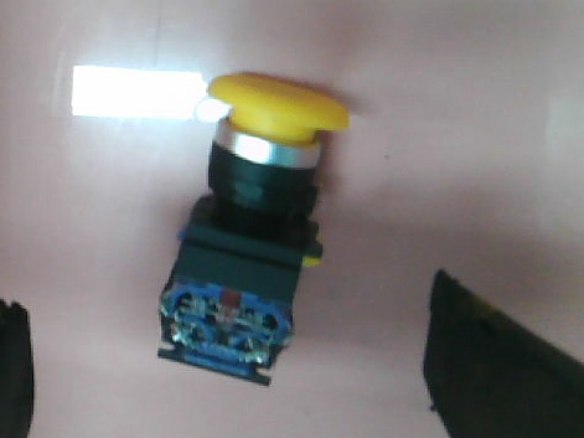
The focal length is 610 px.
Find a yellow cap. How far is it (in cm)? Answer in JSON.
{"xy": [278, 111], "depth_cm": 15.0}
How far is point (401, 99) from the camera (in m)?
0.182
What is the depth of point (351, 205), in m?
0.188
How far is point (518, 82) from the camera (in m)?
0.179
